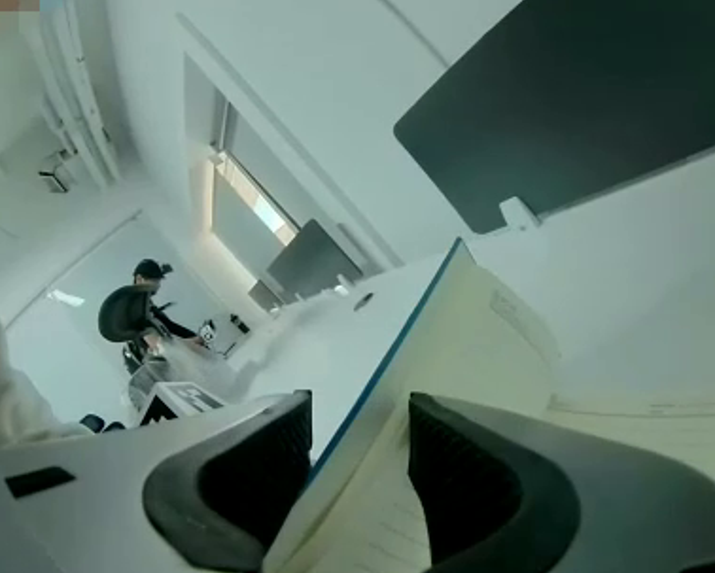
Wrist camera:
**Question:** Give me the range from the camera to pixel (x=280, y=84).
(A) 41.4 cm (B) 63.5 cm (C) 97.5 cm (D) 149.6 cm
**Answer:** B

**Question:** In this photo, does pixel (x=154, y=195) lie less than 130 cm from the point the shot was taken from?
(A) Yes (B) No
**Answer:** B

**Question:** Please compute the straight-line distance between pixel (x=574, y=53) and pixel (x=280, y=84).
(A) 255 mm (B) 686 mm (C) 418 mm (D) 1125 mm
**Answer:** B

